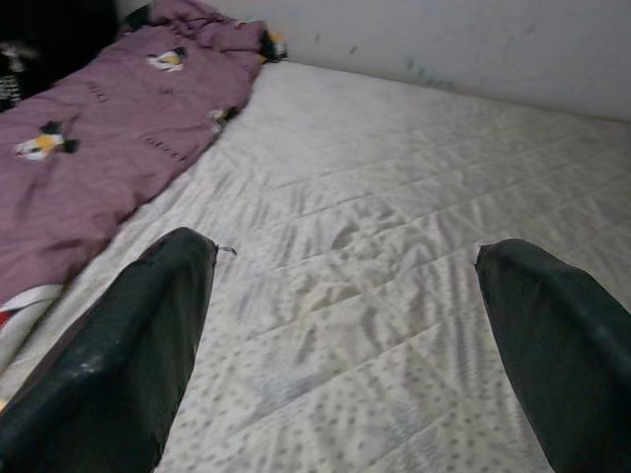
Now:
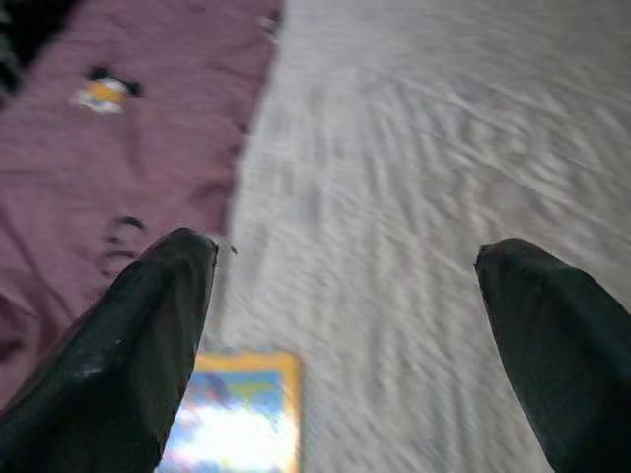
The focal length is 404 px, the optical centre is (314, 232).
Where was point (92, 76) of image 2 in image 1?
[44, 128]
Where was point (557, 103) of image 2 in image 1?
[440, 233]
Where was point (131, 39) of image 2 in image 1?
[97, 106]
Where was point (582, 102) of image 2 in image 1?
[463, 236]
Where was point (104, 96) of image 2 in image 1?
[42, 146]
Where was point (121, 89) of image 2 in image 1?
[60, 143]
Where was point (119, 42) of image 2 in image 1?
[86, 106]
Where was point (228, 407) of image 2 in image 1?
out of view
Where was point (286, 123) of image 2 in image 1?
[184, 201]
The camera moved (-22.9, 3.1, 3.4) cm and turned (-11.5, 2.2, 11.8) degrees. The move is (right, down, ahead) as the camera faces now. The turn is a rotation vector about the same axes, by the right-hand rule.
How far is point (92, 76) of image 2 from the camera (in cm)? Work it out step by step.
In image 1: (44, 128)
Lens distortion: small
Corrected for the turn = (44, 128) rotated by (11.5, -2.2, -11.8) degrees = (-23, 99)
Parallax in x = -23 - 92 = -115 px
Pixels from centre = -23 - 314 = -337 px
Depth = (focal length · move right - pixels from centre · move ahead) / parallax = (404 · (-22.9) - (-337) · 3.4) / (-115) = (-9251.6 - (-1145.8)) / (-115) = -8105.8 / (-115) = 70.5 cm
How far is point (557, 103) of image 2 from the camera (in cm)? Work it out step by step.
In image 1: (440, 233)
Lens distortion: small
Corrected for the turn = (440, 233) rotated by (11.5, -2.2, -11.8) degrees = (415, 127)
Parallax in x = 415 - 557 = -142 px
Pixels from centre = 415 - 314 = 101 px
Depth = (focal length · move right - pixels from centre · move ahead) / parallax = (404 · (-22.9) - 101 · 3.4) / (-142) = (-9251.6 - 343.4) / (-142) = -9595 / (-142) = 67.6 cm
